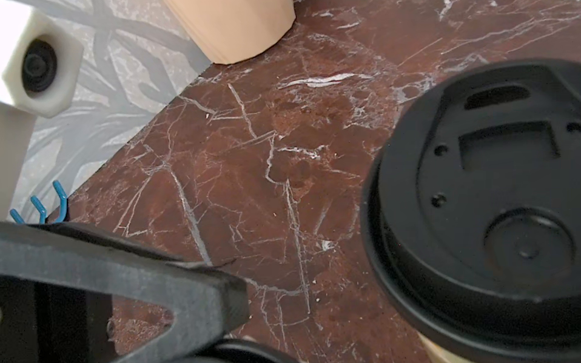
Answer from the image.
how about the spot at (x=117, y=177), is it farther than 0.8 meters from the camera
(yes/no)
no
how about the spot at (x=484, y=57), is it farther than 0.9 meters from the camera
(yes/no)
no
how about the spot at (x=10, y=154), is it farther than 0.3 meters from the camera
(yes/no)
no
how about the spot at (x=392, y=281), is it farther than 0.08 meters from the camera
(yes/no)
yes
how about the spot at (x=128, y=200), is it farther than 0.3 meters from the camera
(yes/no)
yes
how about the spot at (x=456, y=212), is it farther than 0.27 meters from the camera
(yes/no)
no
